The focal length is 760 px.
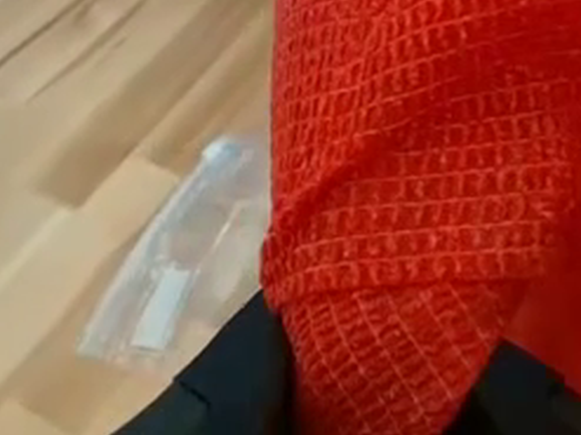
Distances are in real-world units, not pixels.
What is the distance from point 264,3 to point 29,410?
34.8cm

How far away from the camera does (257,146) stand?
0.481 meters

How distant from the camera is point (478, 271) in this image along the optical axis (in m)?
0.084

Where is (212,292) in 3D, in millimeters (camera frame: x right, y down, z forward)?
(-42, 40, 410)

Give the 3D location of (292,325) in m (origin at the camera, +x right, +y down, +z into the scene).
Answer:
(0.000, 0.012, 0.088)

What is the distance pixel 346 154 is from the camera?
3.42 inches

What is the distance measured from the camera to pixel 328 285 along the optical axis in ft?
0.280

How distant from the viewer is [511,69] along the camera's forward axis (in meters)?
0.087

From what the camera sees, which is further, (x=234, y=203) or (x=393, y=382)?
(x=234, y=203)

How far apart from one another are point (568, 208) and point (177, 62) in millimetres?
464

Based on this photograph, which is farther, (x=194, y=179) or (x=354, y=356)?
(x=194, y=179)

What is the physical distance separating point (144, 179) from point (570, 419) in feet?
1.347

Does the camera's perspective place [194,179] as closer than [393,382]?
No

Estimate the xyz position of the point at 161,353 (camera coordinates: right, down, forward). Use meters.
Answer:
(-0.066, 0.069, 0.387)

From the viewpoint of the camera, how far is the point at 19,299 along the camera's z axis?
1.325 ft

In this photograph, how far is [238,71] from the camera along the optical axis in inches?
20.66

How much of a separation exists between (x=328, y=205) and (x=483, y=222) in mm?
17

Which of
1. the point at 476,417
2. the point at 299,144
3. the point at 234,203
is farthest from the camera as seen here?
the point at 234,203

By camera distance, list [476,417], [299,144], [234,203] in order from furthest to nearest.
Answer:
[234,203] → [299,144] → [476,417]

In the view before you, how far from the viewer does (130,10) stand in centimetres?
56.5

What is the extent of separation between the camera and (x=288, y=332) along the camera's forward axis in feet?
0.281

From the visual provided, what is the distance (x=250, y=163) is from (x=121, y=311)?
12.6 centimetres

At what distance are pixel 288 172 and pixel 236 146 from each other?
0.391m
